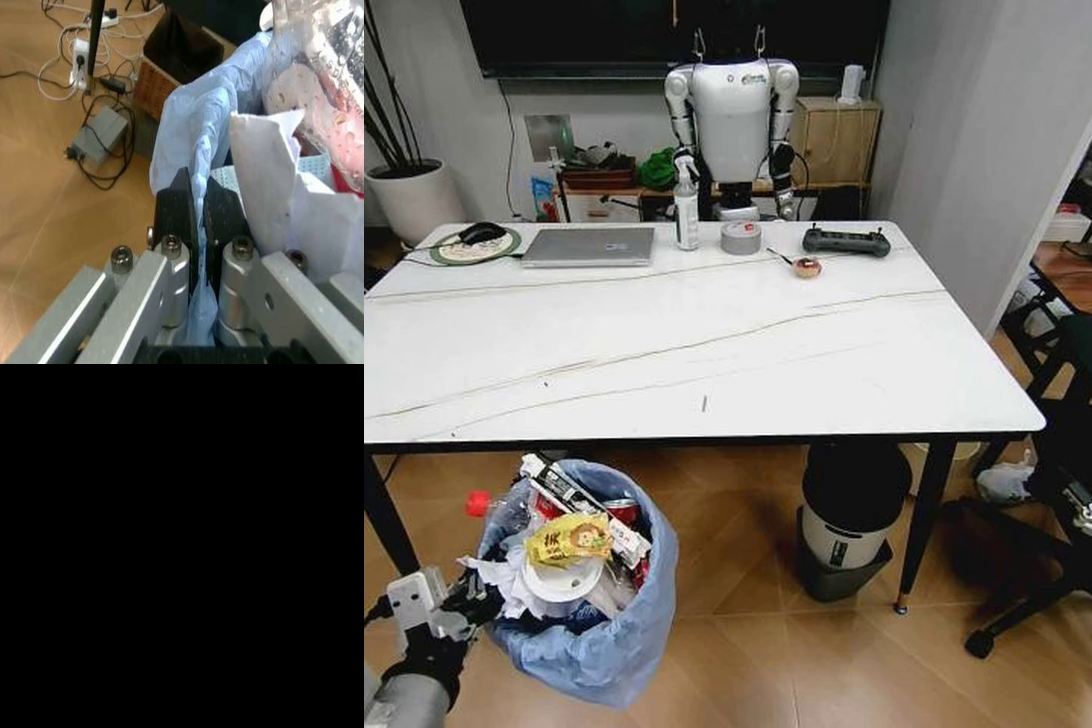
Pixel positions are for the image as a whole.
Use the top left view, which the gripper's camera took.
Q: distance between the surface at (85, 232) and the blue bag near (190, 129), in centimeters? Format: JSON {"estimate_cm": 81.4}
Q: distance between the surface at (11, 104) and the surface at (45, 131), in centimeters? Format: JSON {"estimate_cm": 17.5}
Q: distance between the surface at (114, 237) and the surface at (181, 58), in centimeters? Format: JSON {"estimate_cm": 76.8}
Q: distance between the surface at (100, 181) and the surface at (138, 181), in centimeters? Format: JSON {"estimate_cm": 15.7}
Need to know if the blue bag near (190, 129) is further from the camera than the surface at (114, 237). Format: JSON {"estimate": false}
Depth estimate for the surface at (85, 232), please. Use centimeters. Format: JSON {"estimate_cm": 85.0}
